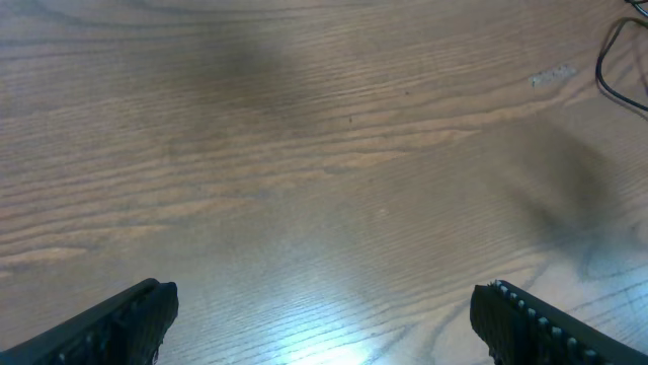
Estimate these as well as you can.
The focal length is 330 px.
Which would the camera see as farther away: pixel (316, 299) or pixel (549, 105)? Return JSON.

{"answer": "pixel (549, 105)"}

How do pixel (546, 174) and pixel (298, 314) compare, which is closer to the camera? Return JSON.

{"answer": "pixel (298, 314)"}

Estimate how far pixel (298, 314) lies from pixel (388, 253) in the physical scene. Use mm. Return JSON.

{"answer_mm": 116}

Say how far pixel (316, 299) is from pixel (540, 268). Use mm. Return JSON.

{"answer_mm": 280}

